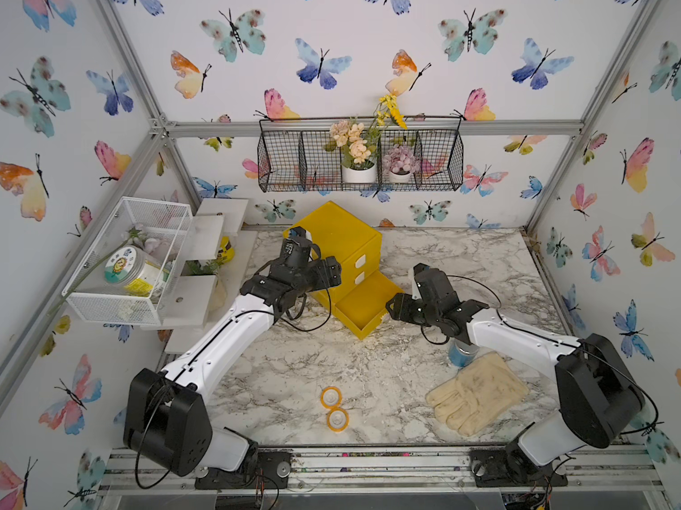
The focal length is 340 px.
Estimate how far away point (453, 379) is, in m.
0.888
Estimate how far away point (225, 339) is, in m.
0.493
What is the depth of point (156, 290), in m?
0.682
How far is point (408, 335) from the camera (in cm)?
97.0
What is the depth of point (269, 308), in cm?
55.6
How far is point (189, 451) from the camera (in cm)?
42.6
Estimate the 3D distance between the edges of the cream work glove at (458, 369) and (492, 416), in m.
0.129
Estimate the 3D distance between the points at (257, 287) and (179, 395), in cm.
21.3
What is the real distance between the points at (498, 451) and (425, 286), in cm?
42.9
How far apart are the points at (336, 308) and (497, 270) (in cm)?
56.3
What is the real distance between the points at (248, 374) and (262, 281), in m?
0.417
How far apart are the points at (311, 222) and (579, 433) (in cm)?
73.3
